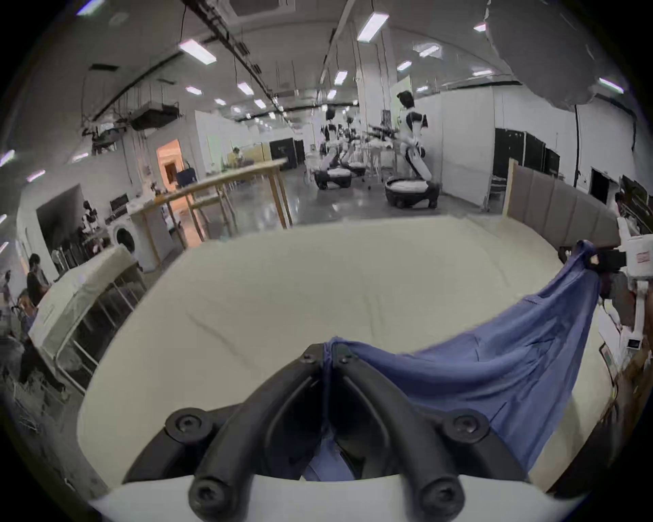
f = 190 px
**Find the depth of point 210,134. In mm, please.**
around 5105 mm

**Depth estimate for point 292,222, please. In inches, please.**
around 91.3 in

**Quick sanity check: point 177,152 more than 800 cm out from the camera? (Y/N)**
N

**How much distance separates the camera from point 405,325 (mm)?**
around 402 mm

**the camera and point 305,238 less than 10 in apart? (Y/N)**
N

